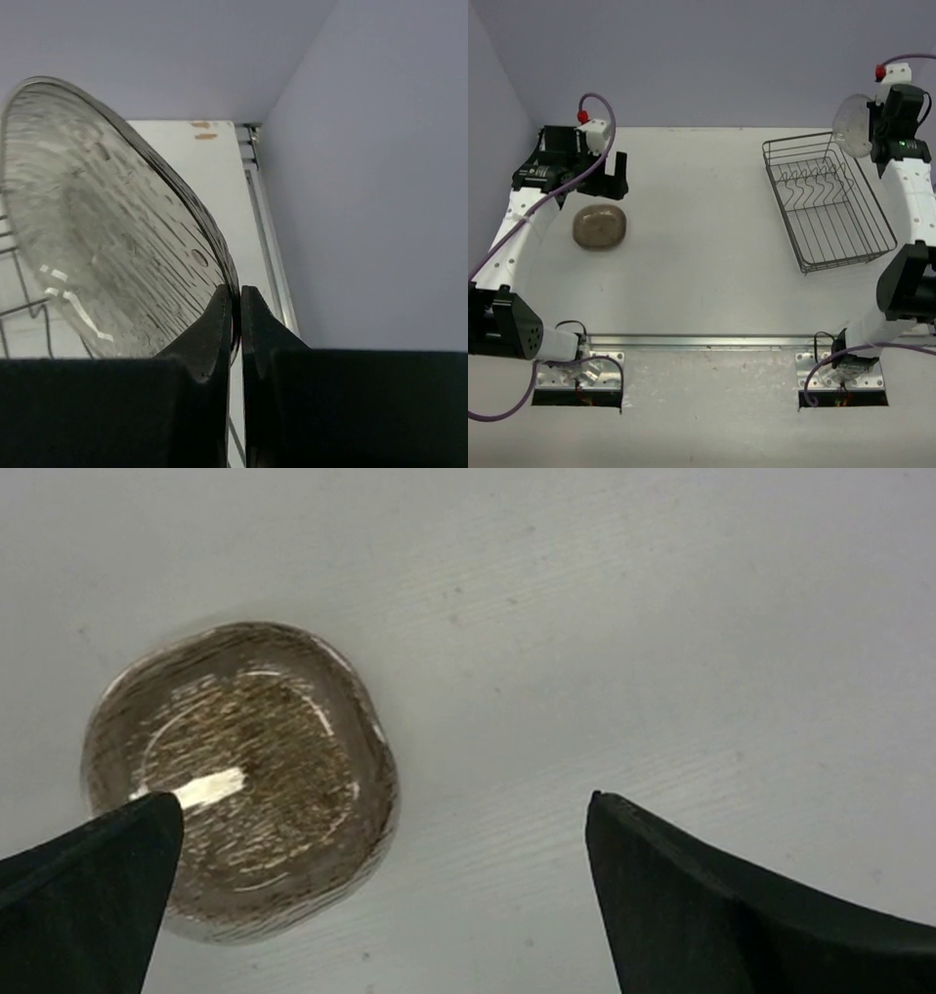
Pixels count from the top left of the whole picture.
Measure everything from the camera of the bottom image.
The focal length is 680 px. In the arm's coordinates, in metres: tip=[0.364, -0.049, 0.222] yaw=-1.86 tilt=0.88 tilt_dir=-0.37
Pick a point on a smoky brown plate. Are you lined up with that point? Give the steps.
Smoky brown plate: pixel (241, 776)
Where the gripper would land if it went straight down: (360, 765)
Gap right in the image ≈ -0.062 m
Gap up in the image ≈ -0.006 m
Image right, in the arm's axes = (cos(yaw), sin(yaw)) = (cos(-1.86), sin(-1.86)) = (-0.285, -0.958)
Image up, in the arm's axes = (-sin(yaw), cos(yaw)) = (0.958, -0.285)
Move = gap right × image right + gap up × image up = -0.062 × (-0.285, -0.958) + (-0.006) × (0.958, -0.285) = (0.012, 0.061) m
New position = tip + move = (0.364, -0.049) + (0.012, 0.061) = (0.376, 0.012) m
Distance to move = √(0.012² + 0.061²) = 0.062 m
Lined up (within 0.02 m)? 0.062 ≥ 0.02, so no
